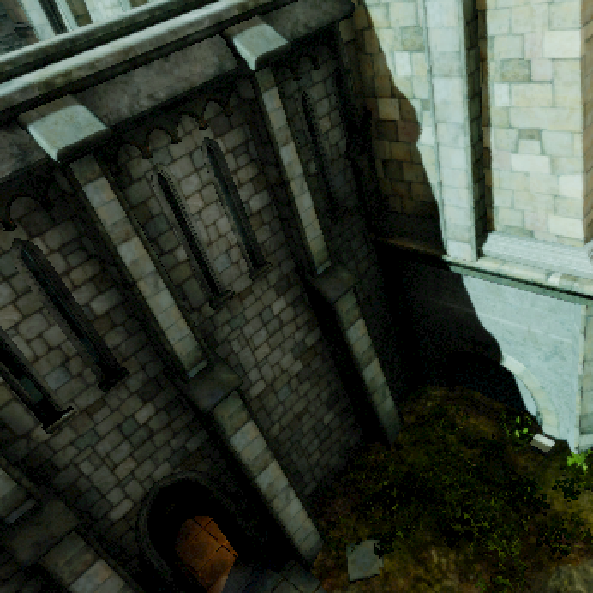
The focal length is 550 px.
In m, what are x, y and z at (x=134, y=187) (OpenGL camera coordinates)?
(-2.34, 1.59, -8.61)

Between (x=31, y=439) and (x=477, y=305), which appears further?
(x=477, y=305)

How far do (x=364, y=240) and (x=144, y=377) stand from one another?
18.4ft

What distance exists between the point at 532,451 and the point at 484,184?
20.9 feet

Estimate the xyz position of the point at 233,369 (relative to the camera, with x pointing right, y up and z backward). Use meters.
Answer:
(-1.13, -1.42, -10.64)

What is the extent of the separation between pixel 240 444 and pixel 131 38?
671 cm

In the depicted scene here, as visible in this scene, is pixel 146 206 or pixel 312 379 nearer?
pixel 146 206

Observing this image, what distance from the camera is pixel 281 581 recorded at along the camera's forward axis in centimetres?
1195

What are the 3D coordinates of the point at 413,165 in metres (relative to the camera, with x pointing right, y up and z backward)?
(2.43, 2.63, -11.04)

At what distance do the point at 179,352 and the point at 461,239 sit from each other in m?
5.62

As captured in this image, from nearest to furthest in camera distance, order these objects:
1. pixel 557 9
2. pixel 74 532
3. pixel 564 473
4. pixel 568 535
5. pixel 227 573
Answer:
pixel 557 9
pixel 74 532
pixel 568 535
pixel 564 473
pixel 227 573

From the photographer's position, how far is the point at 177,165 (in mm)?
8970

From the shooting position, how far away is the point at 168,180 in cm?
897

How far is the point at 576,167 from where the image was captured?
27.9 feet

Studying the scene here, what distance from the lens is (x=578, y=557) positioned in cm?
991

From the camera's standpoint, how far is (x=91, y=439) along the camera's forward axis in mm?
9097

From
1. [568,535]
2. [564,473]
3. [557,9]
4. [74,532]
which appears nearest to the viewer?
[557,9]

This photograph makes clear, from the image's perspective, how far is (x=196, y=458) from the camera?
34.3 ft

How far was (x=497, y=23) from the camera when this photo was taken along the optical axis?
27.5 ft

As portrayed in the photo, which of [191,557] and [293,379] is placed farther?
[191,557]

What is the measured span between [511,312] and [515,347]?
37.8 inches

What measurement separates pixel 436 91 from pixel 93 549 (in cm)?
915

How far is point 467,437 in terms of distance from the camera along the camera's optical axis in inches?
491
